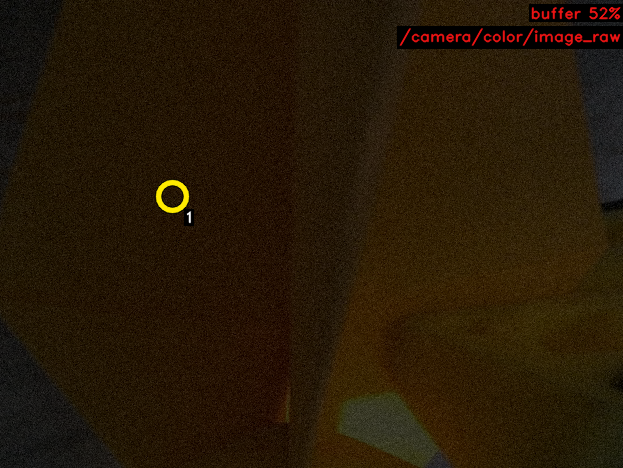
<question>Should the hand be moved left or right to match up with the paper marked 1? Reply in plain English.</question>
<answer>Left, I think.</answer>
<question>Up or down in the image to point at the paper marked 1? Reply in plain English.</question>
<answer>Up from the camera's view.</answer>
